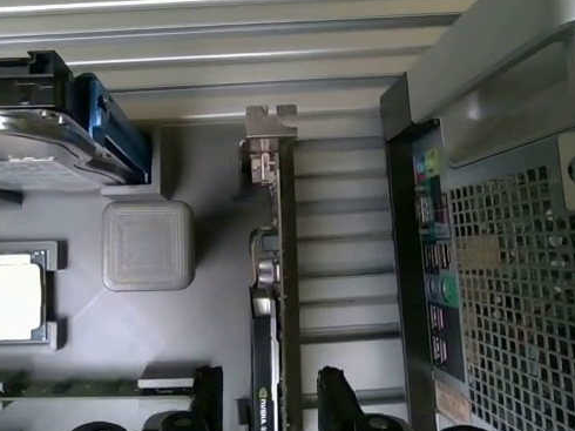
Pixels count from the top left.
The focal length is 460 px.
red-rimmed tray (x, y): Not in view
